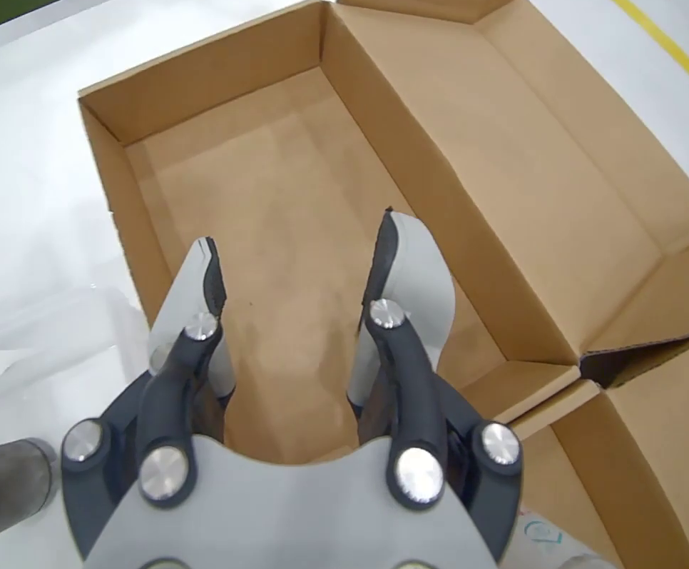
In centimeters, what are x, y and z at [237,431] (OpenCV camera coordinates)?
(-7.6, 10.2, 24.2)

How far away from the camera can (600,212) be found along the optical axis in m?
0.292

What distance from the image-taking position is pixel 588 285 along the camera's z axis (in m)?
0.230

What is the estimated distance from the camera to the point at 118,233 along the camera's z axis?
0.196 m

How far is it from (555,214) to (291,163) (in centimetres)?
20.8

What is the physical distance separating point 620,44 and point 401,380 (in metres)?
1.727

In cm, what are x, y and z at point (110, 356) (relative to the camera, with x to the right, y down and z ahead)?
(-17.9, 5.6, 24.7)

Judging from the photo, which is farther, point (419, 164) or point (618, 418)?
point (419, 164)

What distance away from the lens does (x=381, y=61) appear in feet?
0.781

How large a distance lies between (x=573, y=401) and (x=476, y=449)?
15.9 cm

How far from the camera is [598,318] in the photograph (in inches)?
8.72

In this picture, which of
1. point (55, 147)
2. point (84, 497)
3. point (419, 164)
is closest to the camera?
point (84, 497)

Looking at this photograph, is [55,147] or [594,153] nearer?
[55,147]

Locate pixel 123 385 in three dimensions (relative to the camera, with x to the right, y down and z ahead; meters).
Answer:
(-0.166, 0.076, 0.245)

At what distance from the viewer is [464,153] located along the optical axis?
232mm

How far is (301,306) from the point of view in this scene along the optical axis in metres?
0.263

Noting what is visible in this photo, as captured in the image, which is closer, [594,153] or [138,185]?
[138,185]

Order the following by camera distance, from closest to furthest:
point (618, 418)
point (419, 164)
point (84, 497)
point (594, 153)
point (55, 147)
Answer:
1. point (84, 497)
2. point (618, 418)
3. point (419, 164)
4. point (55, 147)
5. point (594, 153)

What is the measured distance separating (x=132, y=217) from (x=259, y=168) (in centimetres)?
11.0

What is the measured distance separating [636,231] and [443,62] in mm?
229

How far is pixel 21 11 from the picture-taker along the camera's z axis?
497 mm

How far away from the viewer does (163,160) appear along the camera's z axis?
0.275m

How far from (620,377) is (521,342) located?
0.055 metres
